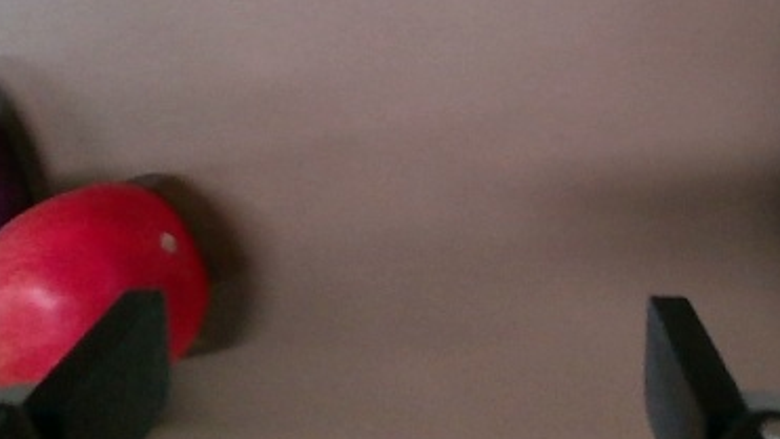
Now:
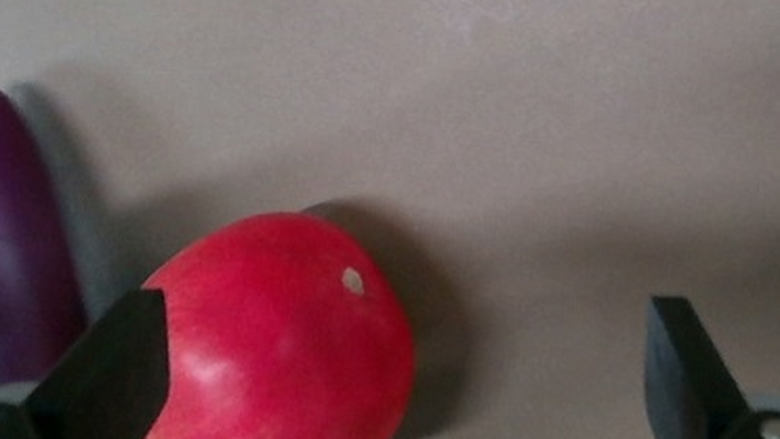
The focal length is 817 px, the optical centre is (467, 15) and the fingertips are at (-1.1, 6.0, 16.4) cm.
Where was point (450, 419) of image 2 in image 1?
[231, 342]
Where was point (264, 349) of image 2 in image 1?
[95, 288]
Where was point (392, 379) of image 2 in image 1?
[188, 312]
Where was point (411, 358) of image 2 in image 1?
[205, 297]
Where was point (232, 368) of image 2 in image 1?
[71, 300]
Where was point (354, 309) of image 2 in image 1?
[166, 263]
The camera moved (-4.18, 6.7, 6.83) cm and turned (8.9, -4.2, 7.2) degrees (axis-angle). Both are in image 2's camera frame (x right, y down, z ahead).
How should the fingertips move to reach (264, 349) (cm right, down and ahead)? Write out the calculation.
In image 1: (95, 288)
Lens distortion: small
Without the rotation = (95, 288) rotated by (-8.9, 4.2, -7.2) degrees = (188, 471)
Shift in y = 471 − 349 = 122 px
Pixels from centre = 471 − 15 = 456 px
Depth = (focal length × move down − pixels from centre × move ahead) ÷ shift = (817 × 6.7 − 456 × 6.83) ÷ 122 = (5473.9 − 3114.48) ÷ 122 = 2359.42 ÷ 122 = 19.3 cm
Right of the camera ≈ -4.9 cm
Down from the camera ≈ 8.0 cm
Offset = (right, down, depth) − fingertips = (-4.9, 8.0, 19.3) − (-1.1, 6.0, 16.4) = (-3.8, 2.0, 2.9) cm
Would closing now pinch that exact spot? no
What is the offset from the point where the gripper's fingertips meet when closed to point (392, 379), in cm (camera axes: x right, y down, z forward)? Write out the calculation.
In image 1: (188, 312)
Lens distortion: small
Without the rotation = (188, 312) rotated by (-8.9, 4.2, -7.2) degrees = (284, 489)
Shift in y = 489 − 379 = 110 px
Pixels from centre = 489 − 15 = 474 px
Depth = (focal length × move down − pixels from centre × move ahead) ÷ shift = (817 × 6.7 − 474 × 6.83) ÷ 110 = (5473.9 − 3237.42) ÷ 110 = 2236.48 ÷ 110 = 20.3 cm
Right of the camera = (x − centre x) × depth ÷ focal length = (392 − 467) × 20.3 ÷ 817 = -1.9 cm
Down from the camera = (y − centre y) × depth ÷ focal length = (379 − 15) × 20.3 ÷ 817 = 9.0 cm
Offset = (right, down, depth) − fingertips = (-1.9, 9.0, 20.3) − (-1.1, 6.0, 16.4) = (-0.8, 3.0, 3.9) cm
Would closing now pinch that exact spot? no
